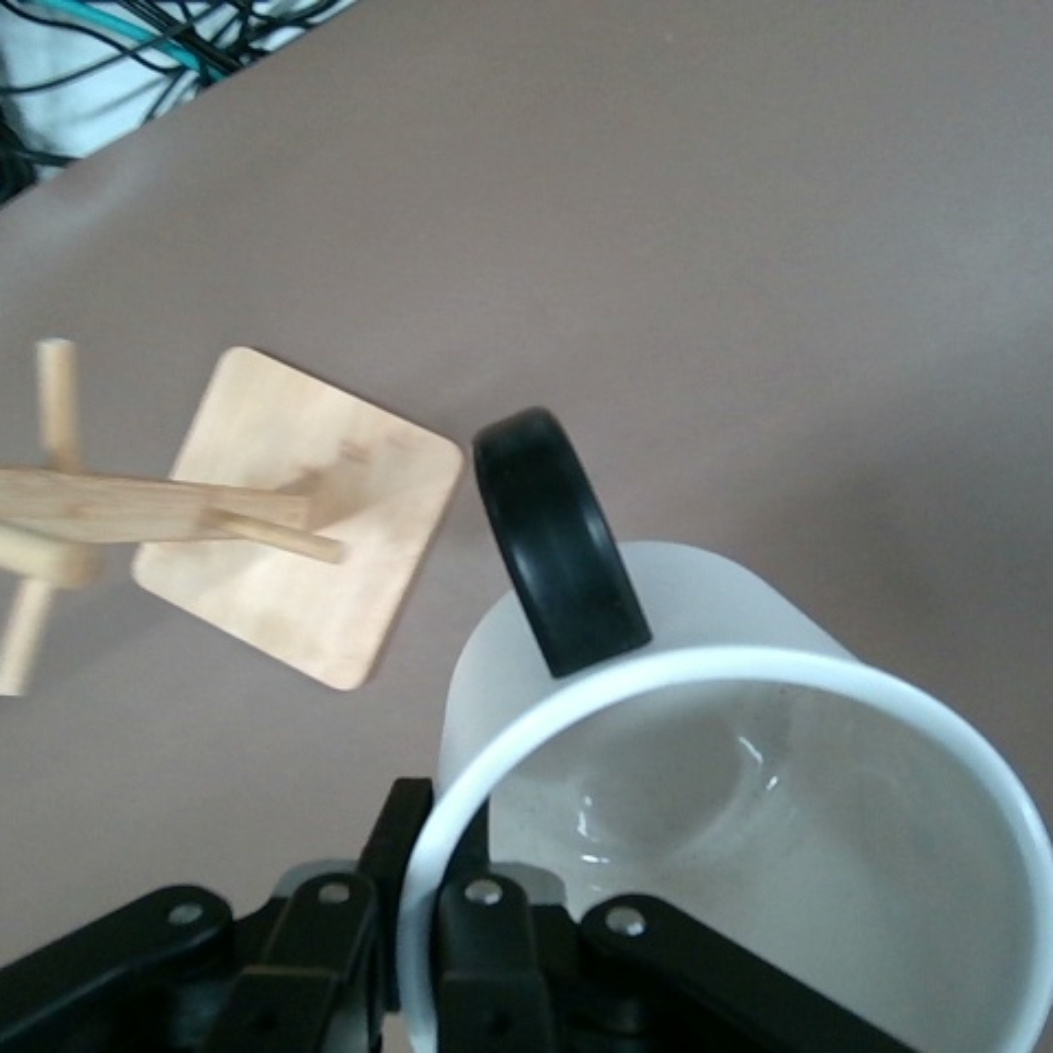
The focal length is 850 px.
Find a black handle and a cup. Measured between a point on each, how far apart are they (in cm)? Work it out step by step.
Black handle: pixel (556, 542), depth ≈ 12.2 cm
Cup: pixel (663, 733), depth ≈ 20.2 cm
Offset across the image ≈ 5.6 cm
Depth offset = 20.2 − 12.2 = 8.0 cm
Total distance = √(offset across the image² + depth offset²) = √(5.6² + 8.0²) = 9.8 cm
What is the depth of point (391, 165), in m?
0.51
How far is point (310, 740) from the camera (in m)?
0.52
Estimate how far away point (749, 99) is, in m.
0.47
